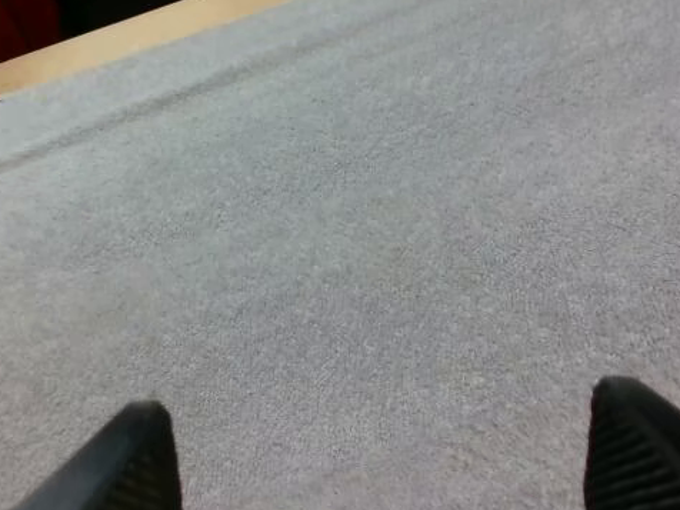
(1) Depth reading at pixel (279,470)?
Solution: 12.7 inches
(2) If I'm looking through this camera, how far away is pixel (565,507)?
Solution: 11.4 inches
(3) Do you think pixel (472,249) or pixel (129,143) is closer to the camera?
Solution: pixel (472,249)
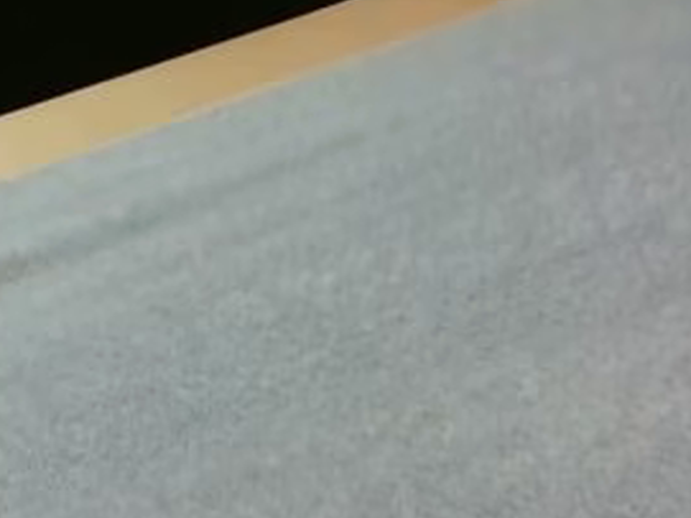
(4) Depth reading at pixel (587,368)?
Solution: 18.9 inches
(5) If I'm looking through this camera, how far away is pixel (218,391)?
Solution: 19.6 inches
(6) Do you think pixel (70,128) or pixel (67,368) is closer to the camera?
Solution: pixel (67,368)
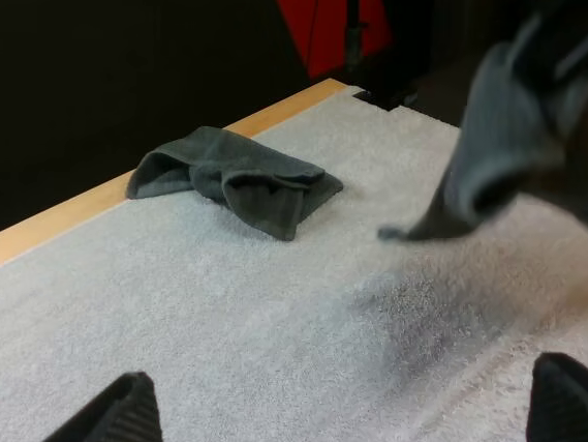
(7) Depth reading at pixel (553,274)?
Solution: 20.9 inches
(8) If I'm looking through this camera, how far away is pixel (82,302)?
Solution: 22.0 inches
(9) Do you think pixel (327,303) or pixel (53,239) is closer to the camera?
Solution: pixel (327,303)
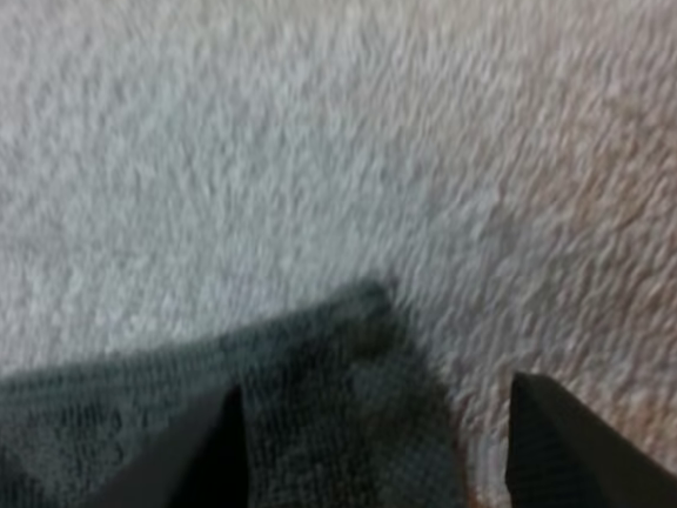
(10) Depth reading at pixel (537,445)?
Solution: 4.1 inches
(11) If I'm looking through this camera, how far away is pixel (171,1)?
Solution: 6.3 inches
